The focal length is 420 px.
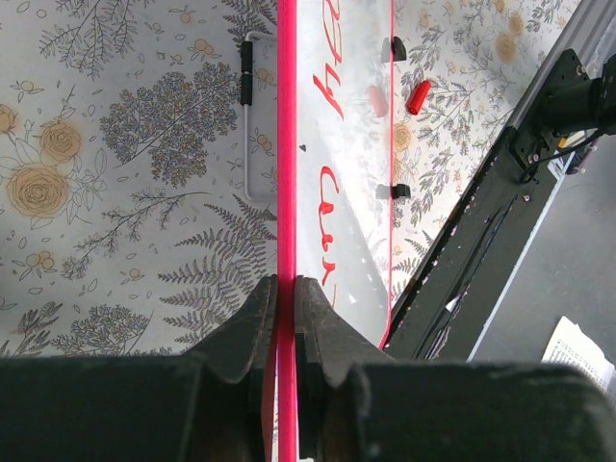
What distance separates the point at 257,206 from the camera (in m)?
0.383

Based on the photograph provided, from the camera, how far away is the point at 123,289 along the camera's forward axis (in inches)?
12.94

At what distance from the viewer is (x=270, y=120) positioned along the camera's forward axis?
38.9 centimetres

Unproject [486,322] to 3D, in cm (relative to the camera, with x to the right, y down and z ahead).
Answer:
(22.9, 11.8, 53.5)

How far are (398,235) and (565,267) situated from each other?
1.049 feet

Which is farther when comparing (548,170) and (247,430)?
(548,170)

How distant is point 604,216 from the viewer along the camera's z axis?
2.184 ft

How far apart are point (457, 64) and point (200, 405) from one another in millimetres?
554

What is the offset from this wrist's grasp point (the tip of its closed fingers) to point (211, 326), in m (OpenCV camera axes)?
(-0.080, 0.065, 0.215)

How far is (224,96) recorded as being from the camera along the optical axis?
0.367 m

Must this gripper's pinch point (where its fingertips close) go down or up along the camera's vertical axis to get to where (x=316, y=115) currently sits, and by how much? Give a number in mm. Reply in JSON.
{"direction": "up", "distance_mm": 69}

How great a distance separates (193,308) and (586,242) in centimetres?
60.2

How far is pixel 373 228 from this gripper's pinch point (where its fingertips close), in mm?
195

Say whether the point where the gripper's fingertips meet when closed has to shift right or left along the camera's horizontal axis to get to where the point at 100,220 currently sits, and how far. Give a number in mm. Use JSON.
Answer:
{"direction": "left", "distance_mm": 157}

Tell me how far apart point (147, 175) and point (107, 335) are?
0.435ft

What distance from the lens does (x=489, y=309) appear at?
21.16 inches

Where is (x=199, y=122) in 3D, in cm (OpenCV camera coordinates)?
(-9.4, -9.4, 35.6)

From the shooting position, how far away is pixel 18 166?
0.963ft

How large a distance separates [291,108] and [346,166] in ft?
0.336

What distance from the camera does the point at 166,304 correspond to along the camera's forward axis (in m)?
0.345

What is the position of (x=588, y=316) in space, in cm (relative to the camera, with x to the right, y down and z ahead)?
(43.7, 13.3, 64.9)

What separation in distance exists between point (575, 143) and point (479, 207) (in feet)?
0.695

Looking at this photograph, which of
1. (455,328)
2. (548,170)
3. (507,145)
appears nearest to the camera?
(455,328)

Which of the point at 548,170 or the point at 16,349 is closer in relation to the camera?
the point at 16,349

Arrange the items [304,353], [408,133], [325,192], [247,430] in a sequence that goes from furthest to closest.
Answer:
[408,133] > [325,192] > [304,353] > [247,430]

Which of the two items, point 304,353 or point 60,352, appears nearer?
point 304,353

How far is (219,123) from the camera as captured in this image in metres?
0.365
